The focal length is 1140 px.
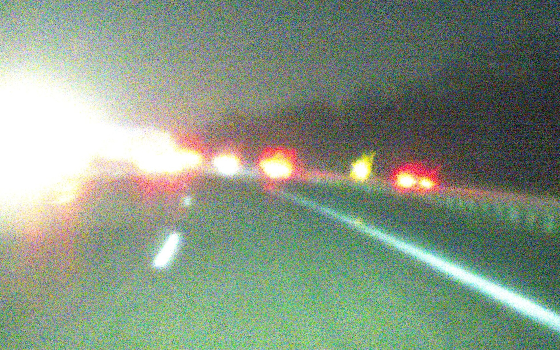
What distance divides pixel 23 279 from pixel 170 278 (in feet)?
5.80

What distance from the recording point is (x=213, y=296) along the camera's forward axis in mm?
12068

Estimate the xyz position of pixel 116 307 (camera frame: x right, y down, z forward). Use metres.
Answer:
(-1.60, 1.28, 11.16)

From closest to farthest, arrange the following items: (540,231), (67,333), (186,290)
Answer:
(67,333) < (186,290) < (540,231)

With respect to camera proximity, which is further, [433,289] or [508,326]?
[433,289]

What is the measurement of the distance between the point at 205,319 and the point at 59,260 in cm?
553

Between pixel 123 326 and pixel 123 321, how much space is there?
143mm

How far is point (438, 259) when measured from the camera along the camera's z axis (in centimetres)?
1687

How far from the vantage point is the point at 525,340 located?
9180mm

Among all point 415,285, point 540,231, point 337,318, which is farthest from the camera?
point 540,231

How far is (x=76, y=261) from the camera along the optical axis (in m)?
15.5

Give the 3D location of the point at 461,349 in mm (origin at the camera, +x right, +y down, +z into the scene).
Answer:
(1429, 1361, 9014)

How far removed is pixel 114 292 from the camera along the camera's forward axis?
12.5 m

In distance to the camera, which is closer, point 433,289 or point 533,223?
point 433,289

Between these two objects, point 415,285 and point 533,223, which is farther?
point 533,223

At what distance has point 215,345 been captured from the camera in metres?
9.07

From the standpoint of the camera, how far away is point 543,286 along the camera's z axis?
13403 millimetres

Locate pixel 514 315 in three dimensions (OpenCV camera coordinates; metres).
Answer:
(2.17, 1.29, 10.63)

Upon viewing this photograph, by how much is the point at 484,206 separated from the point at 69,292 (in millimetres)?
18955

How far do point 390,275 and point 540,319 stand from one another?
362 centimetres

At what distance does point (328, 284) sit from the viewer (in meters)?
13.3

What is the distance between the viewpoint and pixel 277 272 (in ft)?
47.2

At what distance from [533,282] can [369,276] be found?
2.10 m
